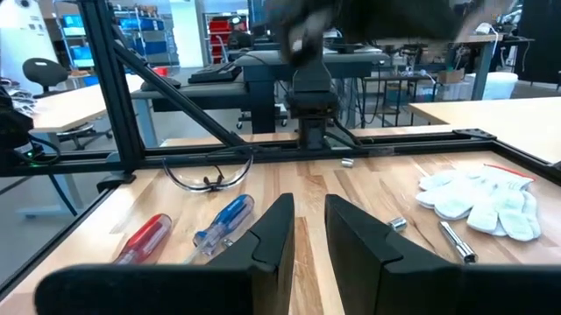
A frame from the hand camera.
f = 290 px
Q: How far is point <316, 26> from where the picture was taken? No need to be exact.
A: around 22 centimetres
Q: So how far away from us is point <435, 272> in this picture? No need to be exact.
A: around 4 centimetres
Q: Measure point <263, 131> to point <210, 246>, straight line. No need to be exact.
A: around 64 centimetres
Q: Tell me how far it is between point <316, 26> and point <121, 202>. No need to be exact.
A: around 41 centimetres
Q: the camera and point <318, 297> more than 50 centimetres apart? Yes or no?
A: no
